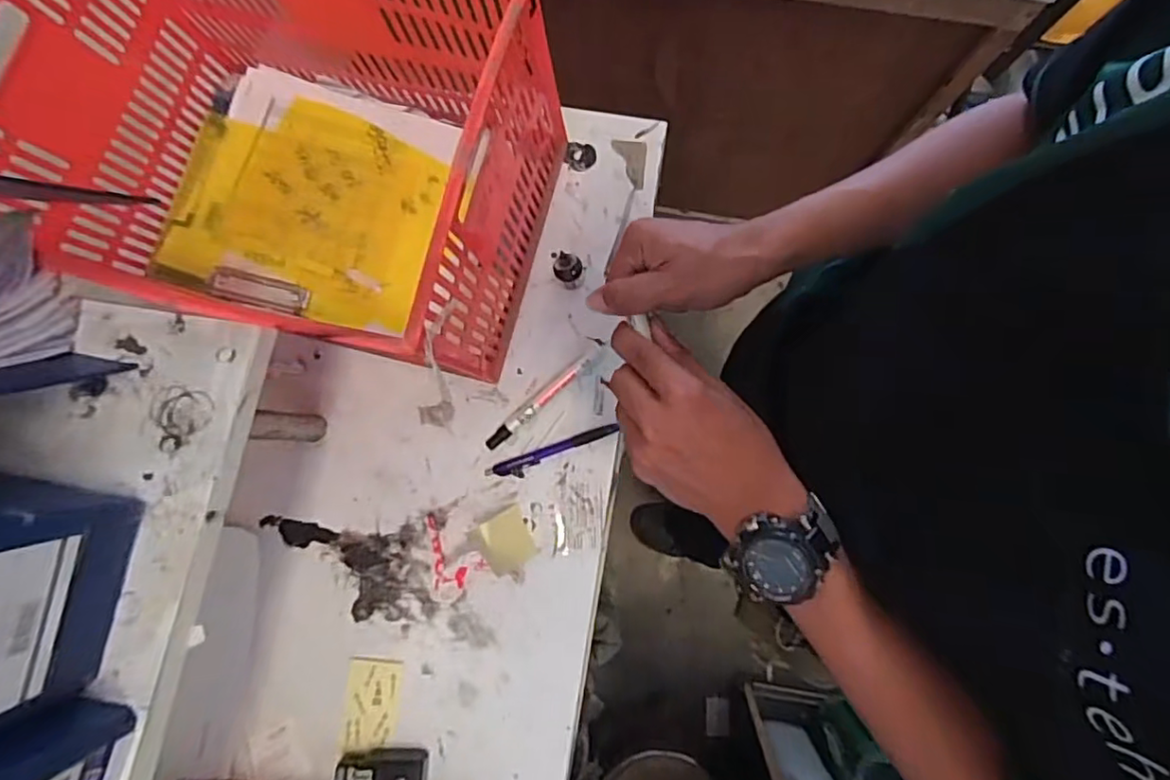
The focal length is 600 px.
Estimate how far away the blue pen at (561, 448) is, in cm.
58.7
